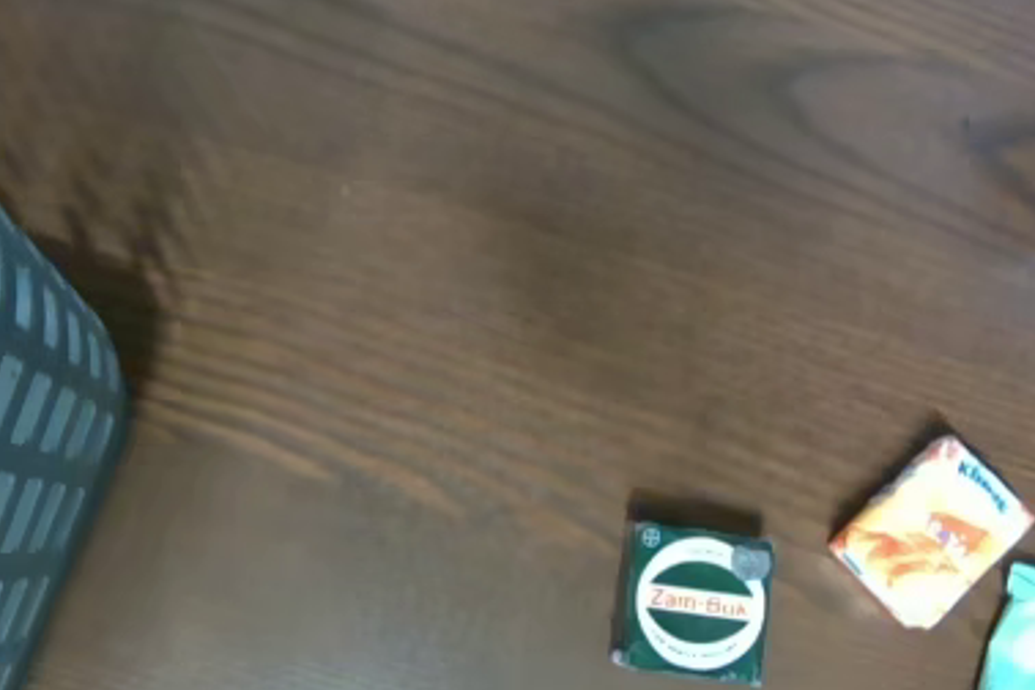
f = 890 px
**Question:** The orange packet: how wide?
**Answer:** 76 mm

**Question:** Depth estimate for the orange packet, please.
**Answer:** 393 mm

